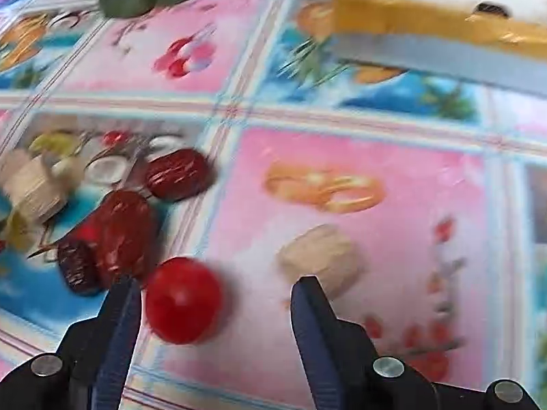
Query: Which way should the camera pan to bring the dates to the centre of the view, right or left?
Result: left
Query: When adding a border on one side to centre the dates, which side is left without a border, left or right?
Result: right
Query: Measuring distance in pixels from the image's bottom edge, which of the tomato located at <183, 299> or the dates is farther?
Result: the dates
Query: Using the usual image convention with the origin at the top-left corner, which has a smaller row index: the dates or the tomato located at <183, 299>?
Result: the dates
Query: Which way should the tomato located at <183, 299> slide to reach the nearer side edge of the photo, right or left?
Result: left
